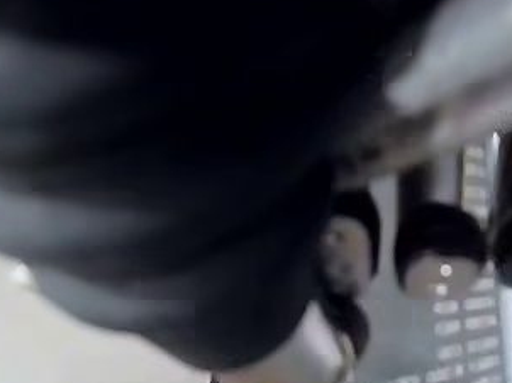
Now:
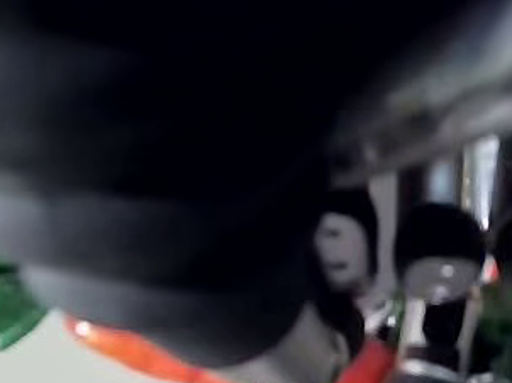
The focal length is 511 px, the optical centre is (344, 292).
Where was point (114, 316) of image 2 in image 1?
on the gripper
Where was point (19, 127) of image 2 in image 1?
on the gripper
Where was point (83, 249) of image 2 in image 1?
on the gripper
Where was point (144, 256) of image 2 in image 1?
on the gripper
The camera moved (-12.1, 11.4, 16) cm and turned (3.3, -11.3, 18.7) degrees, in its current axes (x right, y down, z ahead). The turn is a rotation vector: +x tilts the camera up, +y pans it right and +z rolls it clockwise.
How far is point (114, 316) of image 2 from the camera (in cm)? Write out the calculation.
Same point in image 1: it moves with the camera, so can't triangulate
Depth ≈ 6.5 cm
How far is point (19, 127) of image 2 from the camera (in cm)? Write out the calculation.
Same point in image 1: it moves with the camera, so can't triangulate
Depth ≈ 4.7 cm
